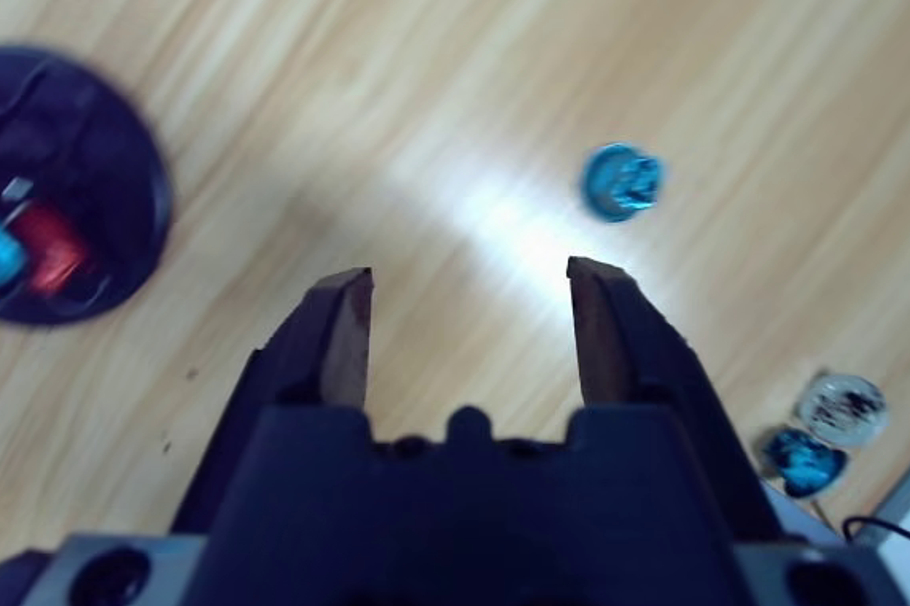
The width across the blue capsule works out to 0.03 m.
